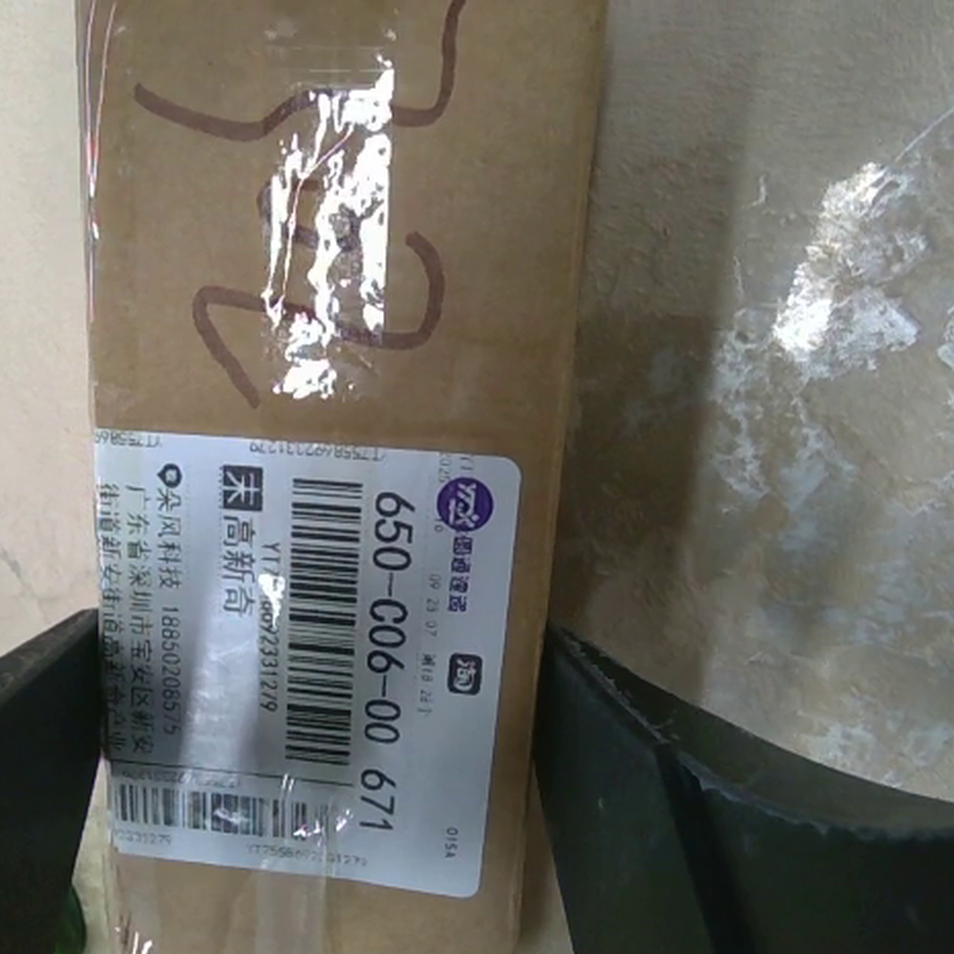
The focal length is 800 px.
Input: Does the label span less than 4 cm in width?
(A) No
(B) Yes
Output: (A)
Input: The box at <339, 189> doesn't move. Which direction in the frame, up or down, does the label have to travel to reach it?
(A) down
(B) up
Output: (B)
Input: Toward which side of the image, left or right, must the label move to be horizontally centred?
(A) left
(B) right
Output: (B)
